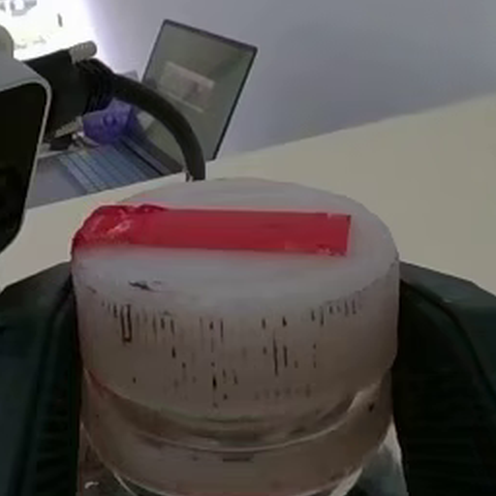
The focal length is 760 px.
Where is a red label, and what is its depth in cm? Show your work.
Position in the image: (163, 227)
Opposite edges: (82, 228), (347, 232)
Apparent size = √((347 − 82)² + (232 − 228)²) = 265 px
Actual size ≈ 3.5 cm
Depth = focal length × actual size ÷ apparent size = 760 × 3.5 ÷ 265 = 10.0 cm
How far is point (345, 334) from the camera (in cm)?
7.9
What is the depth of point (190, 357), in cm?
8.0
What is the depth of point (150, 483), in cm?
9.1
